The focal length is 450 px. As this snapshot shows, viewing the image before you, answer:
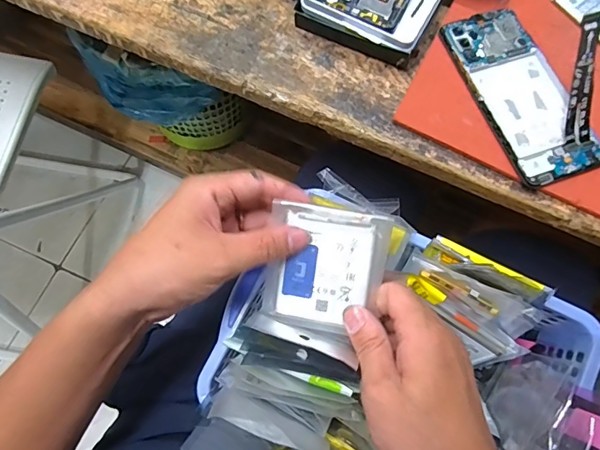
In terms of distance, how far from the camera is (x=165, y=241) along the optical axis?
279mm

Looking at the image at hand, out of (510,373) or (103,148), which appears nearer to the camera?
(510,373)

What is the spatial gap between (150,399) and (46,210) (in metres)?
0.435

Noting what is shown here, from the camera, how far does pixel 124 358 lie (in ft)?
1.001

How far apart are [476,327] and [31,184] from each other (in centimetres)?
108.2

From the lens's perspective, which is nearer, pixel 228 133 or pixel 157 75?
pixel 157 75

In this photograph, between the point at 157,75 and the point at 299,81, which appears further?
the point at 157,75

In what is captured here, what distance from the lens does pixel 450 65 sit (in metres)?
0.358

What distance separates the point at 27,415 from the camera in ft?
0.955

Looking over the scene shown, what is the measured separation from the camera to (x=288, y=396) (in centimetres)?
29.2

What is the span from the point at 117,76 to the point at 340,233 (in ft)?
1.765

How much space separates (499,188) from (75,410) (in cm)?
33.9

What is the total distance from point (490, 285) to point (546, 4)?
0.821 ft

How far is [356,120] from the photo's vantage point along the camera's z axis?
1.147ft

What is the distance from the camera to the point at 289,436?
0.291 metres

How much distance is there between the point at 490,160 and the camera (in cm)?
33.9

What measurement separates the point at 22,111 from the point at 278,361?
593 millimetres

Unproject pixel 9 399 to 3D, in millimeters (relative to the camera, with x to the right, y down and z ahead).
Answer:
(-186, 112, 289)

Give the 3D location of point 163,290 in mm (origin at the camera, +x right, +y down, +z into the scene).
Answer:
(-82, 40, 269)

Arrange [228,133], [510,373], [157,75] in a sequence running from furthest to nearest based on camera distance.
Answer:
[228,133]
[157,75]
[510,373]

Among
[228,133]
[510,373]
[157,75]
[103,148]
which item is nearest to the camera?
[510,373]

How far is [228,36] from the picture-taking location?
1.212ft

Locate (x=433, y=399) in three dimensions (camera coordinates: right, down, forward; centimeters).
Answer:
(7.5, 9.9, 25.2)
